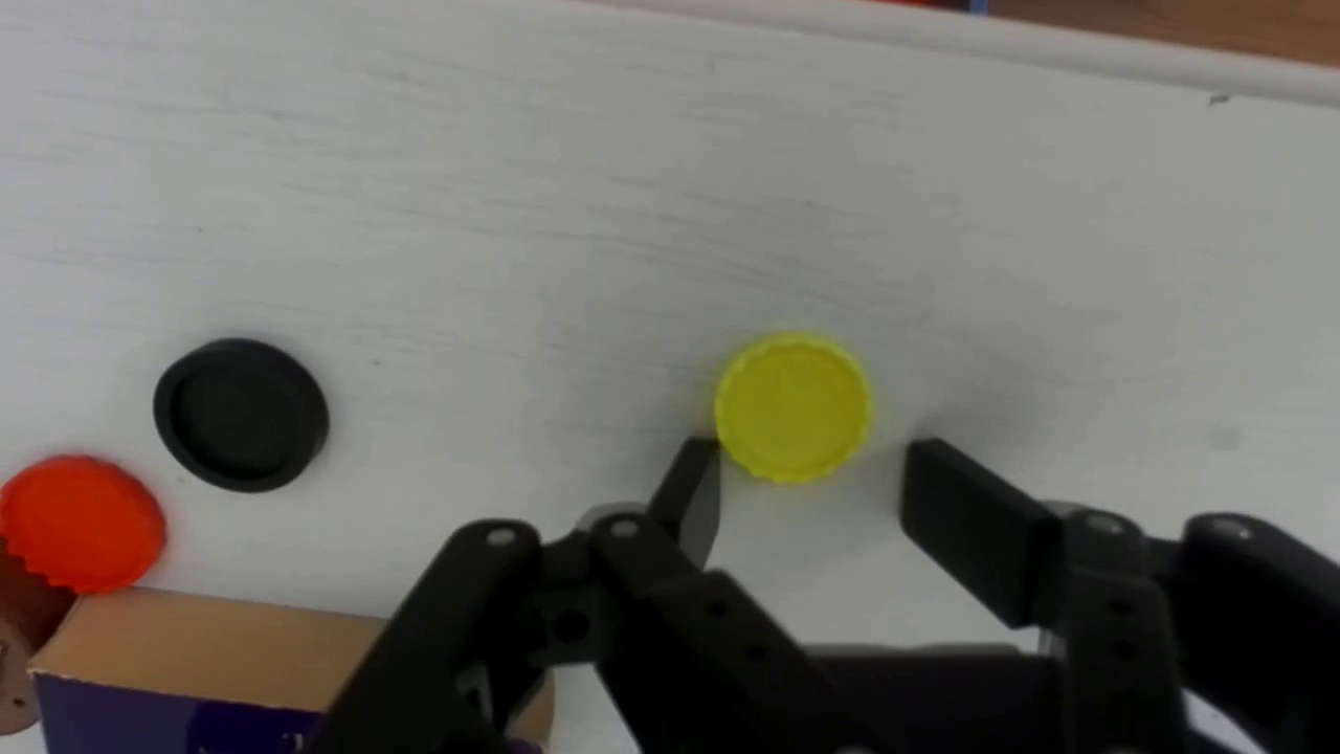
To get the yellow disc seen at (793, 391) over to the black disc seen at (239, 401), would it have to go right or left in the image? left
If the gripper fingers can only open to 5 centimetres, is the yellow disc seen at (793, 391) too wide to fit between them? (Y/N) N
